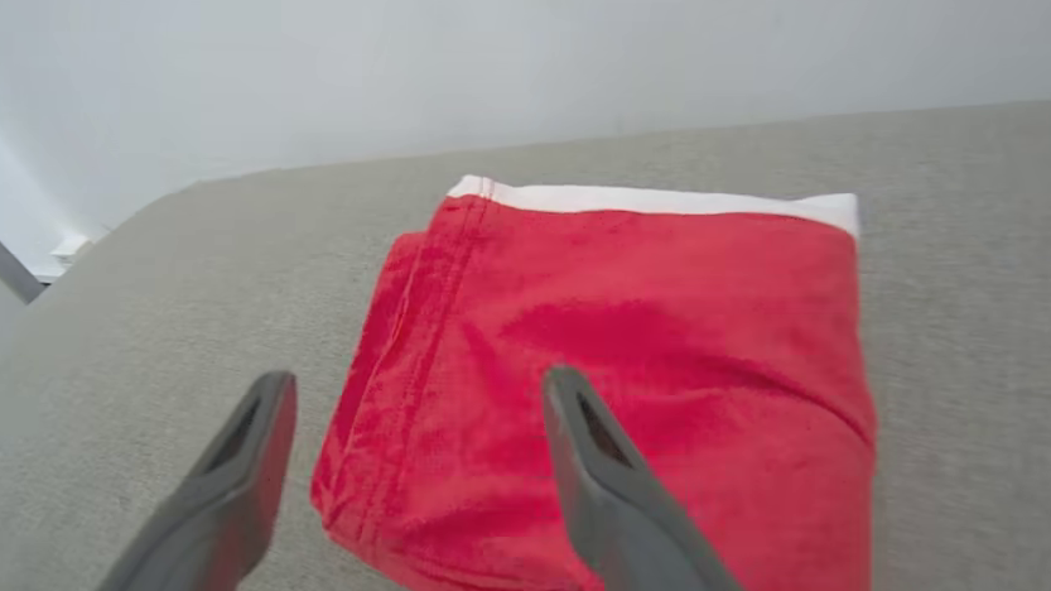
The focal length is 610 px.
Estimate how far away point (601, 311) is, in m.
0.198
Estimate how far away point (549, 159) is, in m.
0.395
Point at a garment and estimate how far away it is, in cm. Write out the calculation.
Location: (680, 291)
Opposite edges: (325, 440), (872, 468)
Size in the image = sqrt((872 - 325)^2 + (468 - 440)^2) = 548 px
Actual size ≈ 16.1 cm
Depth = focal length * actual size / size in the image = 610 * 16.1 / 548 = 17.9 cm
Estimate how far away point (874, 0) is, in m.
0.403
